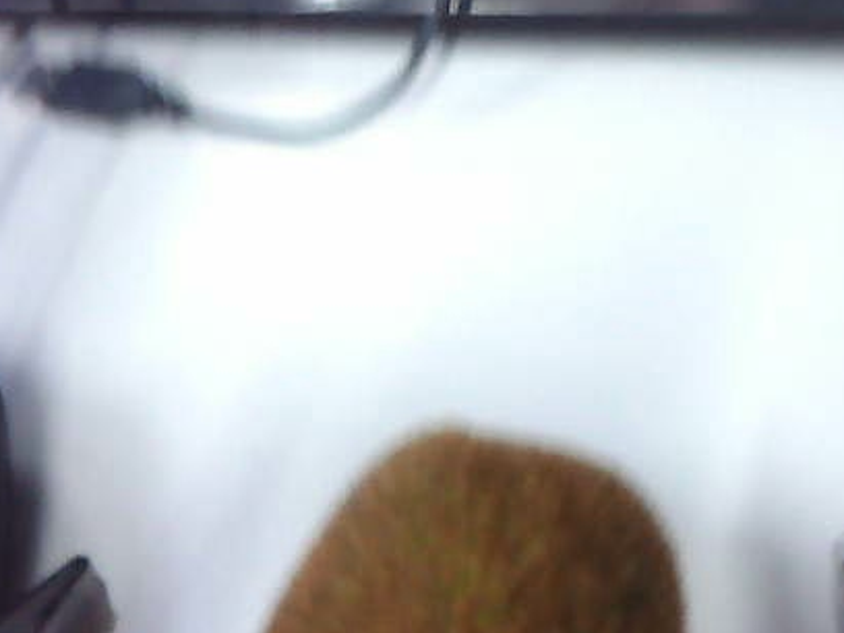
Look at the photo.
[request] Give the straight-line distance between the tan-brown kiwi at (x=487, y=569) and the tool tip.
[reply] 0.005 meters
